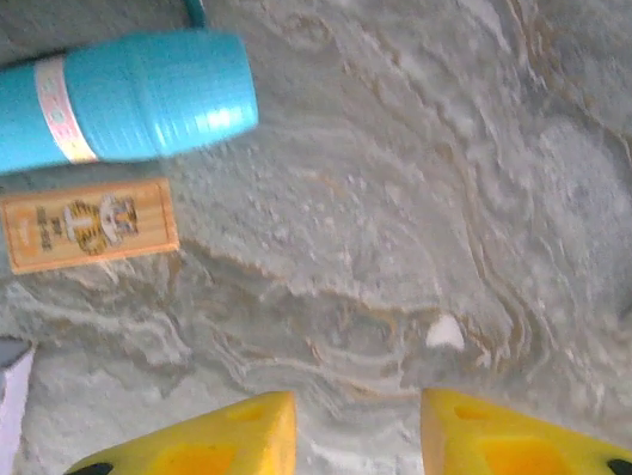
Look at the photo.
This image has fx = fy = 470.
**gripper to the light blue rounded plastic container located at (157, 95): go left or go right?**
left

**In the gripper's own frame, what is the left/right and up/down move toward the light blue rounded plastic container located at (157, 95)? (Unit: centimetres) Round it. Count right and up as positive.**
[-7, 5]

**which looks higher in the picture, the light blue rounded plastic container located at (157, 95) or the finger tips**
the light blue rounded plastic container located at (157, 95)

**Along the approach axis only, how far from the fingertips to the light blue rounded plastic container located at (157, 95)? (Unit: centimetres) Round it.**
9

